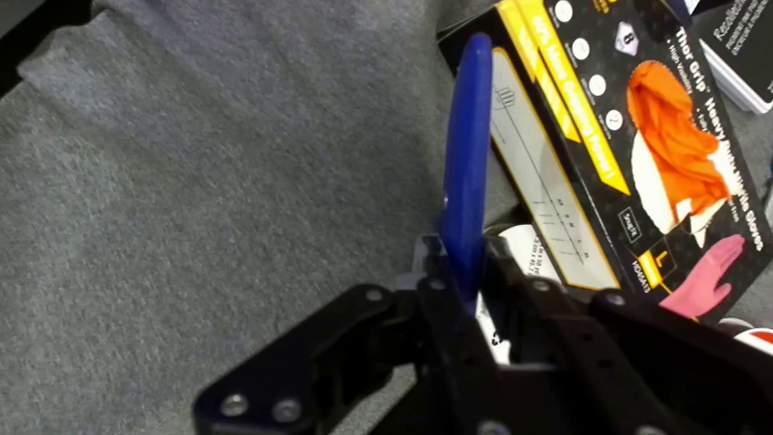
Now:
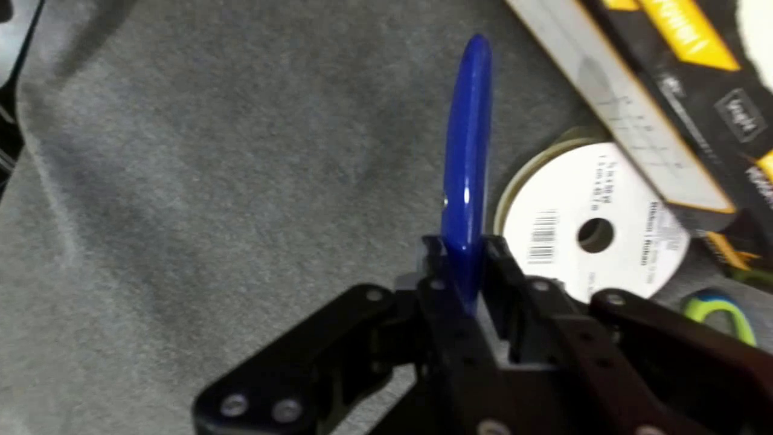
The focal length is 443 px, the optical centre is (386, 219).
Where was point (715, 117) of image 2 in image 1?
[617, 222]
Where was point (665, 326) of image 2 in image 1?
on the gripper
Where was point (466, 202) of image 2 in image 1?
moved
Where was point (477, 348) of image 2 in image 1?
on the gripper
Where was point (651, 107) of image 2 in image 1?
[577, 208]
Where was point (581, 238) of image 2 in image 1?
hidden
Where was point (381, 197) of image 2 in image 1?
[347, 251]
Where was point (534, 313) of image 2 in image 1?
on the gripper
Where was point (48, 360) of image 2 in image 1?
out of view
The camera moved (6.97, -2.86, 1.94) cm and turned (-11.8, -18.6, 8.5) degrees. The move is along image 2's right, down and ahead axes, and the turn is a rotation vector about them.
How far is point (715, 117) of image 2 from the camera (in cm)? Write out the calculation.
Same point in image 1: (617, 222)
Lens distortion: small
With the camera's turn undone = (617, 222) rotated by (11.8, 18.6, -8.5) degrees = (849, 58)
Parallax in x = 849 - 715 = 134 px
Pixels from centre = 849 - 386 = 463 px
Depth = (focal length × move right - pixels from centre × move ahead) / parallax = (443 × 6.97 - 463 × 1.94) / 134 = (3087.71 - 898.22) / 134 = 2189.49 / 134 = 16.3 cm
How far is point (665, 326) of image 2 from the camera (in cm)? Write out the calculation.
Same point in image 1: it moves with the camera, so can't triangulate
Depth by eye ≈ 10.9 cm
